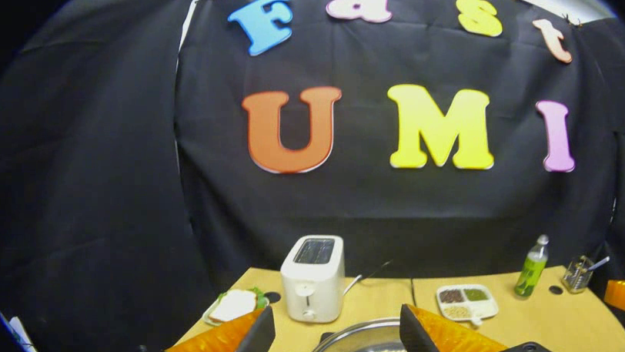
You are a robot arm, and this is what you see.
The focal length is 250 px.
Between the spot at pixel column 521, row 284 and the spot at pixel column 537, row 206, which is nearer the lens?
spot at pixel column 521, row 284
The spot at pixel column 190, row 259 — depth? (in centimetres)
77.7
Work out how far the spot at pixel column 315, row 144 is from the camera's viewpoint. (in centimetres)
73.9
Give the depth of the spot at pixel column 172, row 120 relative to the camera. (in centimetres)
77.3
